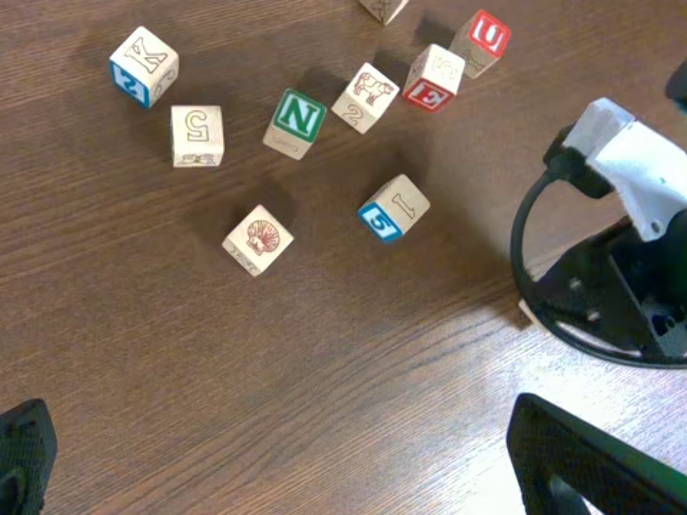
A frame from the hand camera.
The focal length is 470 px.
Query: Measure the sideways offset of the pale-lettered block at column 145, row 57 from the jaws.
Result: About 85mm left.
Query: Tell me the along-axis distance from the gripper's tips to the pale-lettered block at column 145, row 57.
Result: That'd be 237mm.
Query: In the wrist camera's image, what's the vertical gap between the pale-lettered block at column 145, row 57 and the gripper's pointing direction?
Result: Nudge it 58mm up.
